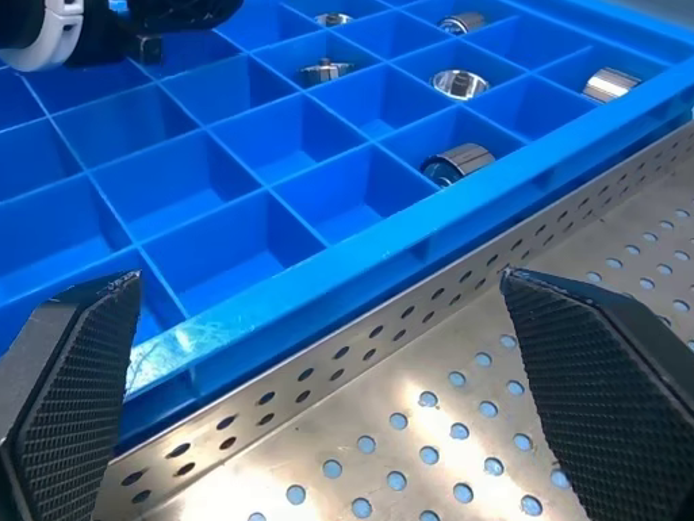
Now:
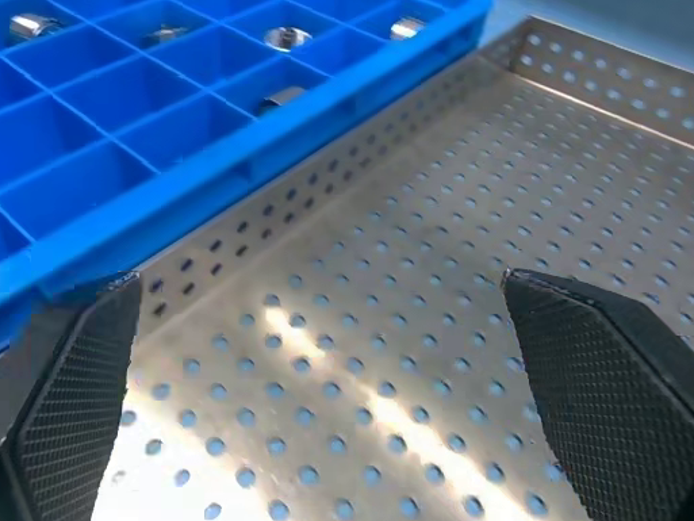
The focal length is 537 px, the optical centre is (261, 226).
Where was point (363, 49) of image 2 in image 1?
[553, 104]
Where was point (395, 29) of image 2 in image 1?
[595, 82]
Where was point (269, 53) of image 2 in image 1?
[443, 101]
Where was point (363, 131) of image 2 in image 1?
[556, 209]
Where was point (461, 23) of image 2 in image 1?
[688, 85]
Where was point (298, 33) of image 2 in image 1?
[473, 78]
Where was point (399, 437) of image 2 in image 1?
out of view
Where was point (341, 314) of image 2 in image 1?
[513, 431]
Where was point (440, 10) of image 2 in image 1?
[657, 64]
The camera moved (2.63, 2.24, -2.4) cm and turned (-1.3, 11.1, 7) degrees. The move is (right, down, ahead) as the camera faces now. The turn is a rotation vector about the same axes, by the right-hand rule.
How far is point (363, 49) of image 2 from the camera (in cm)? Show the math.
Same point in image 1: (553, 104)
Lens distortion: small
Without the rotation = (553, 104) rotated by (1.3, -11.1, -7) degrees = (415, 75)
Disparity in x = 415 - 363 = 52 px
Pixels from centre = 415 - 261 = 154 px
Depth = (focal length * move right - pixels from centre * move ahead) / disparity = (537 * 2.63 - 154 * (-2.4)) / 52 = (1412.31 - (-369.6)) / 52 = 1781.91 / 52 = 34.3 cm
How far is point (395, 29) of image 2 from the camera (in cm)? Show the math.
Same point in image 1: (595, 82)
Lens distortion: small
Without the rotation = (595, 82) rotated by (1.3, -11.1, -7) degrees = (448, 52)
Disparity in x = 448 - 395 = 53 px
Pixels from centre = 448 - 261 = 187 px
Depth = (focal length * move right - pixels from centre * move ahead) / disparity = (537 * 2.63 - 187 * (-2.4)) / 53 = (1412.31 - (-448.8)) / 53 = 1861.11 / 53 = 35.1 cm
